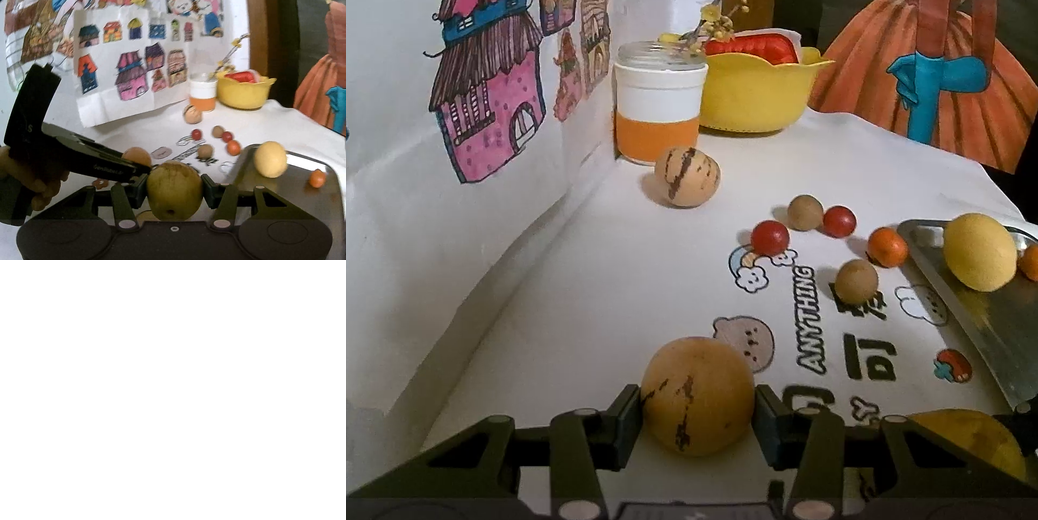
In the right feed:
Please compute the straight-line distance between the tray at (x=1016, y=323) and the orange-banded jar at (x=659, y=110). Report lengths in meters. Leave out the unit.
0.334

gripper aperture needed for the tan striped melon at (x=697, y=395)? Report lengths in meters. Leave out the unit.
0.041

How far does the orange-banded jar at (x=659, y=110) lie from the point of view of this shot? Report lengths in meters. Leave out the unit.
0.314

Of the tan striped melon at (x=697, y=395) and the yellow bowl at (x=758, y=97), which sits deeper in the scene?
yellow bowl

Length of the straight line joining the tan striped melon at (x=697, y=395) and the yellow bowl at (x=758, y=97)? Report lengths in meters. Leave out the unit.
0.340

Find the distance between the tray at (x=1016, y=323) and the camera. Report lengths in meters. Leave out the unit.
0.224

